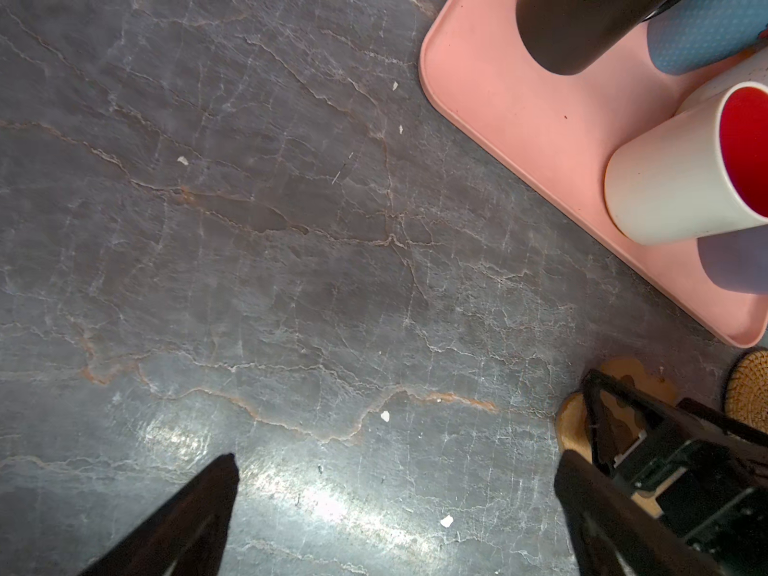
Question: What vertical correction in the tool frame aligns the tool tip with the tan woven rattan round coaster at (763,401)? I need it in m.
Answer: Move the gripper 0.139m down.

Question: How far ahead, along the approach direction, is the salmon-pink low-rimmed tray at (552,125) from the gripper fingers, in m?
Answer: Approximately 0.223m.

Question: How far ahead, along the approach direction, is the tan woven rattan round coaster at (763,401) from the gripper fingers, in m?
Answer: Approximately 0.161m.

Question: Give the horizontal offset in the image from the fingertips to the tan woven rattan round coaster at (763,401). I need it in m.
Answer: 0.346m to the right, roughly.

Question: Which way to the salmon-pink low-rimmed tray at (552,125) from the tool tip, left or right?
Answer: right

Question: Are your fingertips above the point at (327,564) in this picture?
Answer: Yes.

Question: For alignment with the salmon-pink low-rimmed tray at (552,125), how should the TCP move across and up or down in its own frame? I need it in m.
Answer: It's 0.128m to the right and 0.079m up in the gripper's frame.

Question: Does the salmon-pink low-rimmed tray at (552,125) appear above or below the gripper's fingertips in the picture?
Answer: In the picture, the salmon-pink low-rimmed tray at (552,125) is above the gripper's fingertips.

